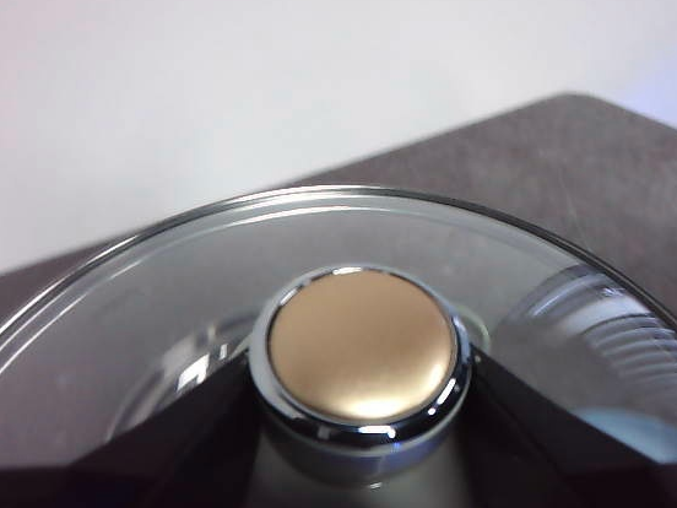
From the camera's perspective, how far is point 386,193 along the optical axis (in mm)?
202

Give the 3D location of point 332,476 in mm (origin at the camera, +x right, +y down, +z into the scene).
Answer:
(-1, 38, 96)

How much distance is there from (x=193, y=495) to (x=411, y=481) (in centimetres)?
3.8

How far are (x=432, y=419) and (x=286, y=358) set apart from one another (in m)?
0.026

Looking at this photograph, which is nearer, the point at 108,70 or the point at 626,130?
the point at 108,70

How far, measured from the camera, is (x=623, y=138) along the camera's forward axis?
2.926 ft

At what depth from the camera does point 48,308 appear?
17.4cm

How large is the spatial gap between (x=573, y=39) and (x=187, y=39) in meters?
0.693

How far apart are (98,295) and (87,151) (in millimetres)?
540

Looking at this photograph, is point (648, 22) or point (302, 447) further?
point (648, 22)

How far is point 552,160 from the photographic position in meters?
0.841

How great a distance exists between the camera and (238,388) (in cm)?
10.7

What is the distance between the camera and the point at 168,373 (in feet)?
0.564

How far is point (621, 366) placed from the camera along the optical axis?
160 mm

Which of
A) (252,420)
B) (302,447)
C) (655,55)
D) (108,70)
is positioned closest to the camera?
(302,447)

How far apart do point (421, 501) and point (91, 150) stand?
65.5 cm

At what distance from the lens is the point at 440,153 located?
87.5cm

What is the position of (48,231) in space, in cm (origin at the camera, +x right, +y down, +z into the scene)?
(-34.8, -2.7, 68.7)

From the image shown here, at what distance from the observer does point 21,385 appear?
0.525 ft

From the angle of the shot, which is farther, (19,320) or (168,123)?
(168,123)

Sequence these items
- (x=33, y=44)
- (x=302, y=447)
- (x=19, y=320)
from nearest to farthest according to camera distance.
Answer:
(x=302, y=447), (x=19, y=320), (x=33, y=44)

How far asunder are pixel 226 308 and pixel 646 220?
0.680m

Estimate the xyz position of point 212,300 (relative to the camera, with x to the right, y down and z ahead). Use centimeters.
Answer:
(-4.1, 1.5, 18.6)
